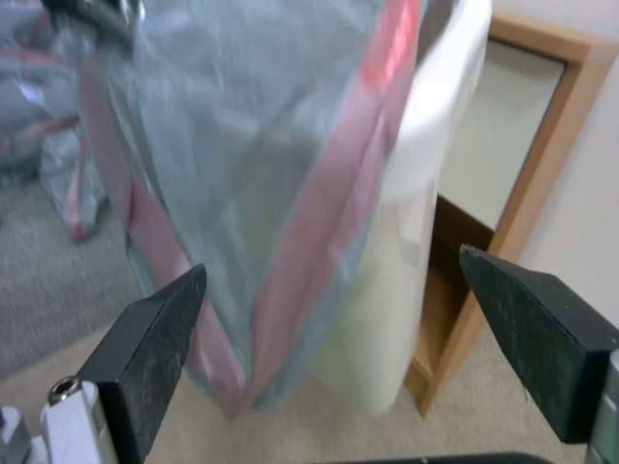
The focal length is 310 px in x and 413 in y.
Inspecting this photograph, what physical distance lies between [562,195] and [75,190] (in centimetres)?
99.6

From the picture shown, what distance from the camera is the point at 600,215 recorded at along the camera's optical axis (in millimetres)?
554

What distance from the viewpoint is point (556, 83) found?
30.3cm

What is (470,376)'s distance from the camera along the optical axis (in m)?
0.60

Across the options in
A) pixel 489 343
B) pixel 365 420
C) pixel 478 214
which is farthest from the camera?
pixel 489 343

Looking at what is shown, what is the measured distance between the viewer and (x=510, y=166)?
1.152ft

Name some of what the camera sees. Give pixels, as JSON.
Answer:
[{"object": "bin wall", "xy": [386, 321]}]

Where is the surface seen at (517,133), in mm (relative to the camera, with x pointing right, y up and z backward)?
(227, 82, -338)

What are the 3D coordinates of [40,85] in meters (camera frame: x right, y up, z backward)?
(-0.540, 0.223, -0.623)

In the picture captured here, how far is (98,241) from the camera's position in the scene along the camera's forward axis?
65.7 centimetres

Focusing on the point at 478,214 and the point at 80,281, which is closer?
the point at 478,214

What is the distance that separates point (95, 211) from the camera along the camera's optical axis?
2.131 feet

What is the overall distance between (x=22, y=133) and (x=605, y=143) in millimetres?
1101

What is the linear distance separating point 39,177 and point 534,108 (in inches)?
36.98

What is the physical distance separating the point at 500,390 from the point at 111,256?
0.80 meters

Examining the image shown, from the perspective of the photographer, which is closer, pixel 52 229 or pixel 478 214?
pixel 478 214

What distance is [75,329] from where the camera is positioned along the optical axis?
0.53 metres

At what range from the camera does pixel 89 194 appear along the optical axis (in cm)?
64.5
